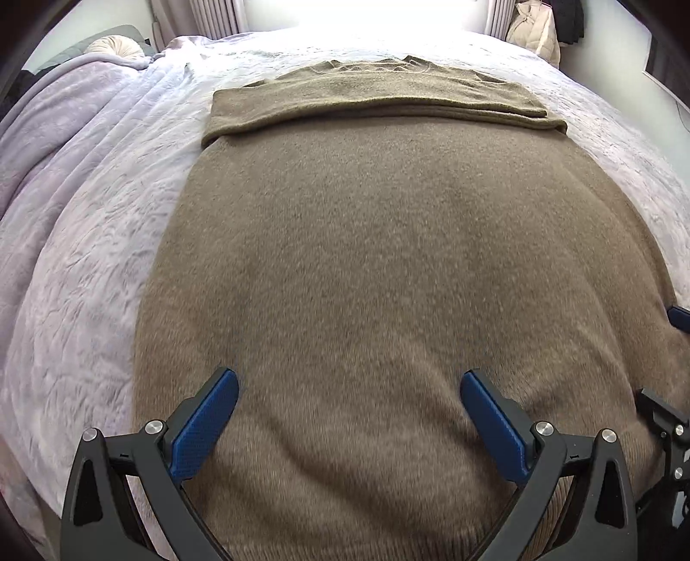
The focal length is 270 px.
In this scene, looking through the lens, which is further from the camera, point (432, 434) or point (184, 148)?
point (184, 148)

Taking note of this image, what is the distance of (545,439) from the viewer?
5.4cm

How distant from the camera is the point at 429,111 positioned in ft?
0.669

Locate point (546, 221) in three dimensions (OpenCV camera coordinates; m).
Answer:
(0.139, -0.051, 0.142)

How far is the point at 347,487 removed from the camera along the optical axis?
8.1 centimetres

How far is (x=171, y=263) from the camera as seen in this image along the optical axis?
0.441 feet

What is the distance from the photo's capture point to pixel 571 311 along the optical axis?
0.112 meters

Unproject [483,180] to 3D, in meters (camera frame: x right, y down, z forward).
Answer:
(0.098, -0.082, 0.160)

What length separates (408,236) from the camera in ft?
0.450

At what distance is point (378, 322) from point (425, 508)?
0.082 meters

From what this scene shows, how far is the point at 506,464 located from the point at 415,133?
0.229 m

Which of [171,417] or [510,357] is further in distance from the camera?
[510,357]

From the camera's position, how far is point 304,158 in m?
0.177

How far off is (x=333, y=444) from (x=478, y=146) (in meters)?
0.237

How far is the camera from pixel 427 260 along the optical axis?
0.130m

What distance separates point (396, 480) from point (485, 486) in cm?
3.8

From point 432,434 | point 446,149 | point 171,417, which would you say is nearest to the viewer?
point 171,417
